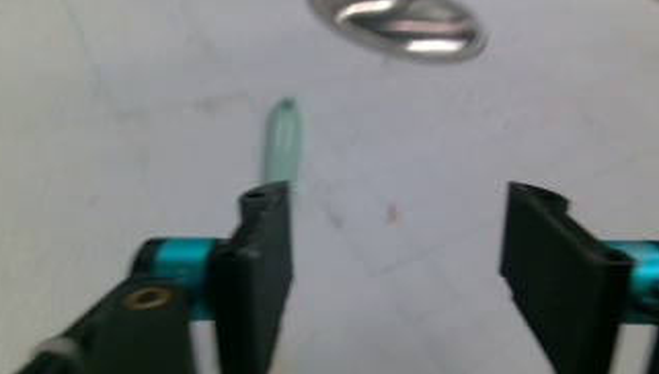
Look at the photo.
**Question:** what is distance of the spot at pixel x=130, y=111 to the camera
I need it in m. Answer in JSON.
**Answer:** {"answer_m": 0.221}

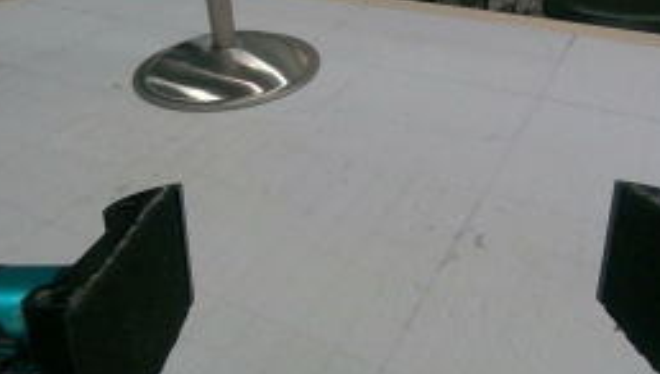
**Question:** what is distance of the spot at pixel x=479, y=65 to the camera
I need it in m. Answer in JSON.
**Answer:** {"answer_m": 0.434}

